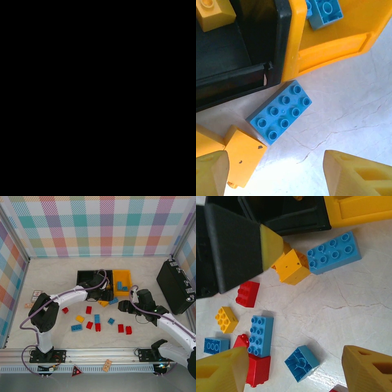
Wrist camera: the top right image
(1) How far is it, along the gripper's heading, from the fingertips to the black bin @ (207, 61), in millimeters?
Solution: 81
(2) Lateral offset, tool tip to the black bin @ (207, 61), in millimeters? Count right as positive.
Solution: -63
